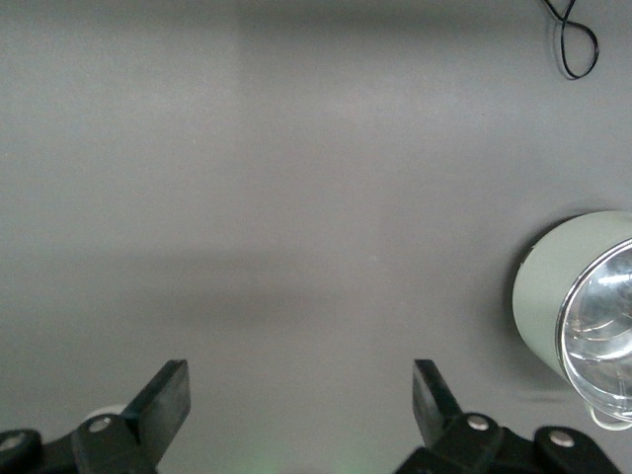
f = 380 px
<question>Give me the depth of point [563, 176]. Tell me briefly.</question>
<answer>Point [563, 176] lies at roughly 0.539 m from the camera.</answer>
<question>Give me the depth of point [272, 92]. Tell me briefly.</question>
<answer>Point [272, 92] lies at roughly 0.520 m from the camera.</answer>
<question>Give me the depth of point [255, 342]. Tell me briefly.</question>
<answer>Point [255, 342] lies at roughly 0.603 m from the camera.</answer>
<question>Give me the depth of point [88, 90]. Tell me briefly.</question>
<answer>Point [88, 90] lies at roughly 0.523 m from the camera.</answer>
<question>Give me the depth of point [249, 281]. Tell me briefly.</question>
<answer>Point [249, 281] lies at roughly 0.581 m from the camera.</answer>
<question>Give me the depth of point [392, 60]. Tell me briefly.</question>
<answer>Point [392, 60] lies at roughly 0.509 m from the camera.</answer>
